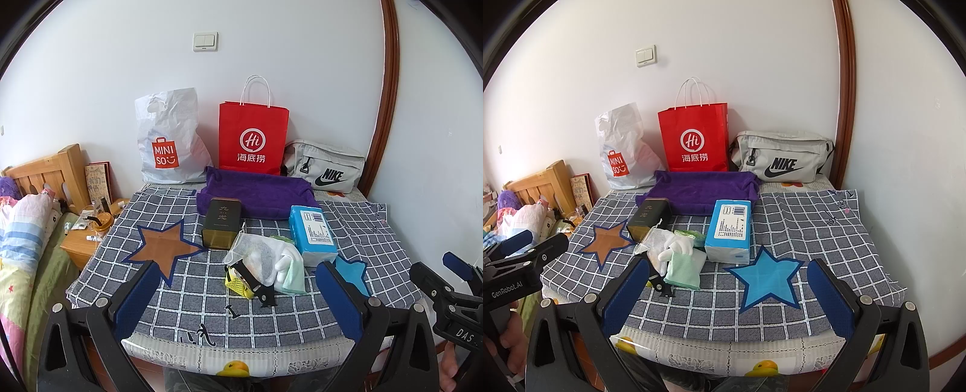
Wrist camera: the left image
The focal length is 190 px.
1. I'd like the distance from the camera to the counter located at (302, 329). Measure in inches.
10.7 inches
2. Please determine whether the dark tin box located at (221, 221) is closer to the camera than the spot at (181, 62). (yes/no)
yes
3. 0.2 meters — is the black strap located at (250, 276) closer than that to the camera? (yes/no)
no
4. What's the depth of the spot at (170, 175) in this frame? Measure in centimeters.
58.2 centimeters
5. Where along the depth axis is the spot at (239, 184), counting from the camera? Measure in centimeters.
64.7 centimeters
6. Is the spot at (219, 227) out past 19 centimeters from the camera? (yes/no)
yes
